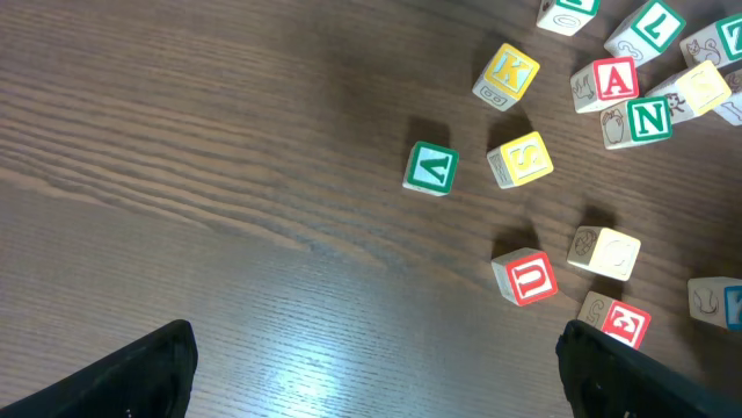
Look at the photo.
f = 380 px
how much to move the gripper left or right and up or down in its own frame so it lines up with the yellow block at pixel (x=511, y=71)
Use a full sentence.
Move the gripper 3.8 in to the right and 1.7 in up.
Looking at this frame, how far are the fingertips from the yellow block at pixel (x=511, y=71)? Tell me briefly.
I estimate 9.1 in.
